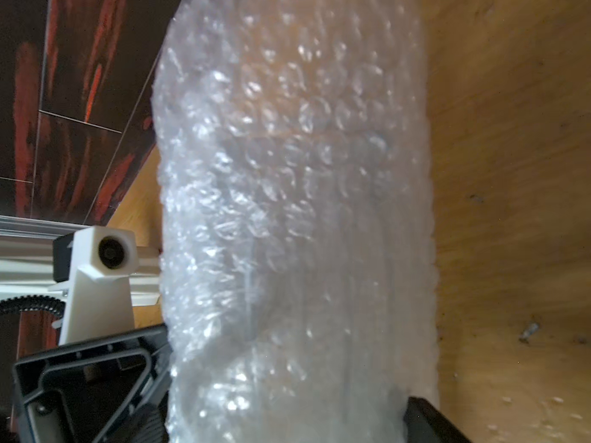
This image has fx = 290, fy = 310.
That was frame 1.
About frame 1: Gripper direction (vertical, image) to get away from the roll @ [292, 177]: down.
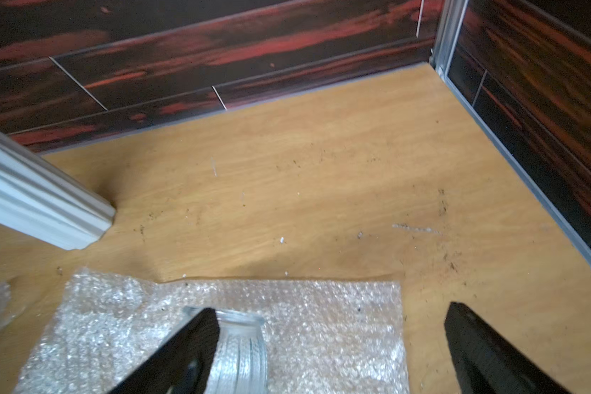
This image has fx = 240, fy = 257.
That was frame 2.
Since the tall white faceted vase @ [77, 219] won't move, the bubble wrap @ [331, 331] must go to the left in the image to meet it.
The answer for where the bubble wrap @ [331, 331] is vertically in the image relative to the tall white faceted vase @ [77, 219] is down.
